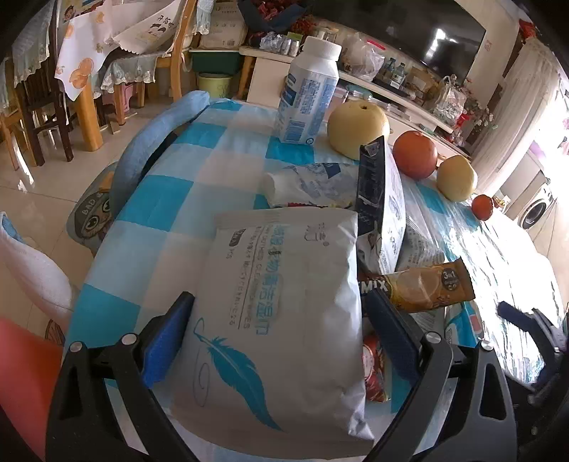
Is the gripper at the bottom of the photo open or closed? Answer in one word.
Open
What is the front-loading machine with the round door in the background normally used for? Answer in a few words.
Washing clothes
What's the distance from my viewpoint to the point at <281, 320> in inches?
3.5 inches.
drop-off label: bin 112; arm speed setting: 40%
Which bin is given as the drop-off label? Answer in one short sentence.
The drop-off label is bin 112.
How far is the cushion at <93, 220> from me, looking through this camera in inches?
12.7 inches.
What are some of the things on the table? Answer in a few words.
White bottle, packets, wrappers, round fruits, checked tablecloth
